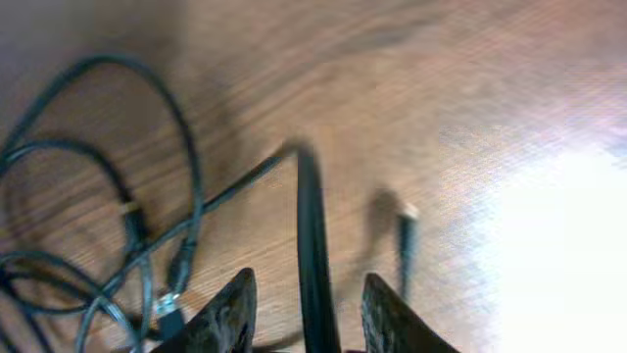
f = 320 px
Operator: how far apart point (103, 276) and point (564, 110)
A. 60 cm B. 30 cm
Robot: B
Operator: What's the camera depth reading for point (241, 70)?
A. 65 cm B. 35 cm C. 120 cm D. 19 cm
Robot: D
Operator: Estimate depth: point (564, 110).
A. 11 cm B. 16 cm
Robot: B
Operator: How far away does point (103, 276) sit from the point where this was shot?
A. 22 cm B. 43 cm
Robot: A
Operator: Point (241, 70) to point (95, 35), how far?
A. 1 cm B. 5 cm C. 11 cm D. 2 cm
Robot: C
